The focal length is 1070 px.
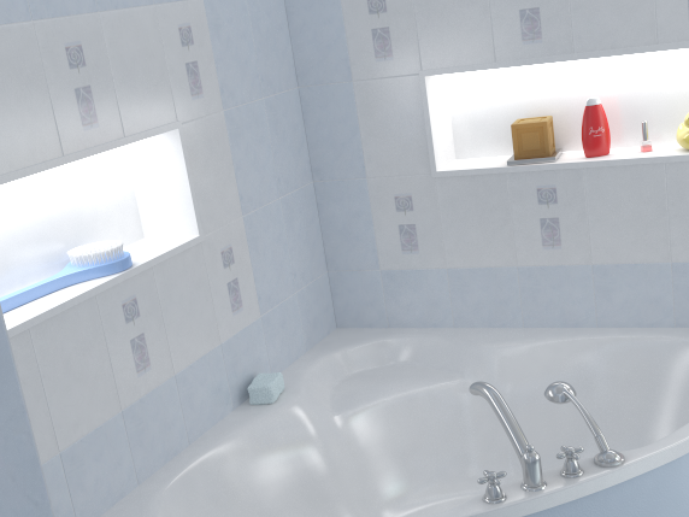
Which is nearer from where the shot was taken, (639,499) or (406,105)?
(639,499)

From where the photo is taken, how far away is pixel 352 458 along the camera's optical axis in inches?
131

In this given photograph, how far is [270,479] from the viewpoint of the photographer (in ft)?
10.3

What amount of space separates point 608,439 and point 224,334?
1.27 meters

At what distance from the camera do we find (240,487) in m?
3.06

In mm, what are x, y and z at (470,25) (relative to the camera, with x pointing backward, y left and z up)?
(-3426, -401, 737)

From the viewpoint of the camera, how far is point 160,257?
2.98m

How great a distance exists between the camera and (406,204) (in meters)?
3.69

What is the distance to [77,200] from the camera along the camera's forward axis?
298 cm

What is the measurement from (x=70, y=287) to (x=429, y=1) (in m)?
1.50

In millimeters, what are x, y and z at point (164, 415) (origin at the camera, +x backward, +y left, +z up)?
(-2977, 502, -438)

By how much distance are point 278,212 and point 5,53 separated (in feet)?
4.19

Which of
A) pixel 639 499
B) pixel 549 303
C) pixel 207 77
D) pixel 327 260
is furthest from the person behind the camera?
pixel 327 260

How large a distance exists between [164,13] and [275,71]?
621 mm

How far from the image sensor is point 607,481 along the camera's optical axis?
2.53 m

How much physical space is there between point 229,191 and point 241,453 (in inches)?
31.8

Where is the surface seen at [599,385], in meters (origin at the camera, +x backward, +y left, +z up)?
(-3.43, -0.83, -0.41)

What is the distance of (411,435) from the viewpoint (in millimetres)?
3447

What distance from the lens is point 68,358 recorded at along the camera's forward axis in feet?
8.63

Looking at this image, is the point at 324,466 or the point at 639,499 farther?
the point at 324,466

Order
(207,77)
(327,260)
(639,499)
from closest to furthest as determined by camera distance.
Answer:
(639,499), (207,77), (327,260)

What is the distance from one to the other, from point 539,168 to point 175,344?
130 centimetres

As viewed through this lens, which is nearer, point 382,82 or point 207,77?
point 207,77
